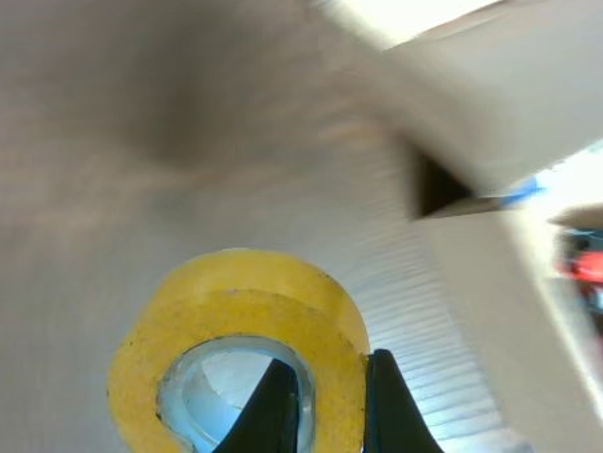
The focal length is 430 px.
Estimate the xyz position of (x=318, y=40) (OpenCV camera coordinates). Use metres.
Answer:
(0.010, -0.109, 0.252)

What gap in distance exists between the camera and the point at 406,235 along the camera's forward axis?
0.824 feet

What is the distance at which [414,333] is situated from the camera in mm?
248

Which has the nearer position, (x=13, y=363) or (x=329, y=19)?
(x=13, y=363)

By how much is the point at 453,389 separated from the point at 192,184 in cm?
19.0

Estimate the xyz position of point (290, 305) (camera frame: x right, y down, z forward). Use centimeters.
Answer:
(-0.2, 1.4, 7.9)

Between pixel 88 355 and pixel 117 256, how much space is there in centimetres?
5.3

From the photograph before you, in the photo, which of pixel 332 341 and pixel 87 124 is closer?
pixel 332 341

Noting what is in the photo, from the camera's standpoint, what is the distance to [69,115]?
0.775 ft

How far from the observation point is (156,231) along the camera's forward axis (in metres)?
0.238

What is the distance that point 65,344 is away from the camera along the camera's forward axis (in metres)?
0.230

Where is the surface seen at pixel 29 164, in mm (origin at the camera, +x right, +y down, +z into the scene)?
(-143, -33, 233)

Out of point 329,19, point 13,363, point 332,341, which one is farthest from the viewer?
point 329,19

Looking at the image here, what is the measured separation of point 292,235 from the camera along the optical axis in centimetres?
24.5

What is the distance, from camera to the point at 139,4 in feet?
0.797

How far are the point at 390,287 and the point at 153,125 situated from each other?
0.160 meters

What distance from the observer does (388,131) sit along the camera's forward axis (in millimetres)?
253

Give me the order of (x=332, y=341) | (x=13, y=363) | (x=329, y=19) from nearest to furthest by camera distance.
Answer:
(x=332, y=341)
(x=13, y=363)
(x=329, y=19)

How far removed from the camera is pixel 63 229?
233 mm

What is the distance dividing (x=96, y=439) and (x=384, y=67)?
0.259 meters

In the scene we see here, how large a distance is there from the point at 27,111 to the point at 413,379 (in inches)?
10.15

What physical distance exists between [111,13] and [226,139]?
9.3 cm

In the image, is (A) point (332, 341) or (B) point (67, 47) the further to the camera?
(B) point (67, 47)
